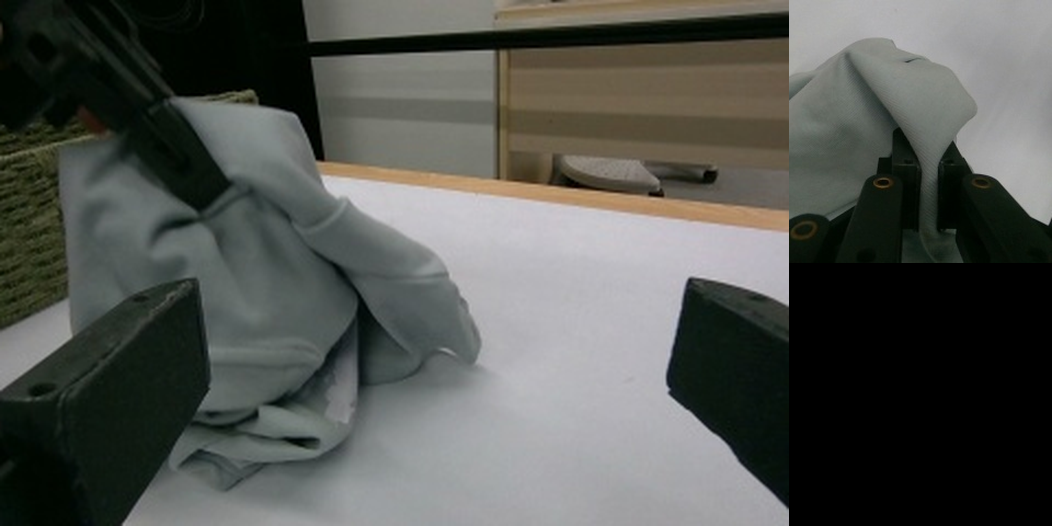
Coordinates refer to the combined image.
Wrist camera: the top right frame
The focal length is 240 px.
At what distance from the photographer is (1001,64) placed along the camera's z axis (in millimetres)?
298

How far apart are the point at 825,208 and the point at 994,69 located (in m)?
0.239

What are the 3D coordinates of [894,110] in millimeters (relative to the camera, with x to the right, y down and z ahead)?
(-10, -8, 94)

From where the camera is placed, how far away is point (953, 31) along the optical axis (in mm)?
291

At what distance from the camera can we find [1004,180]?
0.855 ft

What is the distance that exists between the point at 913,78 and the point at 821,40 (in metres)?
0.188

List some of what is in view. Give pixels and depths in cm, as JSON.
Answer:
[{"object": "cloth", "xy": [826, 142], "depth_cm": 14.4}]

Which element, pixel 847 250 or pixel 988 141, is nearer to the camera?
pixel 847 250

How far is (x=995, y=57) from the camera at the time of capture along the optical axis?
0.978ft

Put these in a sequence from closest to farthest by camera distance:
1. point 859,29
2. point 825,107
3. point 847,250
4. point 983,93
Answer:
point 847,250 < point 825,107 < point 859,29 < point 983,93

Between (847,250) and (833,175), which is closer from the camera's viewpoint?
(847,250)

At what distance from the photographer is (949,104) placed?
10.0 cm

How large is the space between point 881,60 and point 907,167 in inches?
2.19

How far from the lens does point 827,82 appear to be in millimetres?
128

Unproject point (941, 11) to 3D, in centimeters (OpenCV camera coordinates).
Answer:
(2.5, -14.6, 29.4)

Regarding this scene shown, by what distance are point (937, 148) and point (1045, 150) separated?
236 millimetres

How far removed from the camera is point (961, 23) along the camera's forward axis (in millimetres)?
297

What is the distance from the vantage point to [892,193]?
0.068 metres
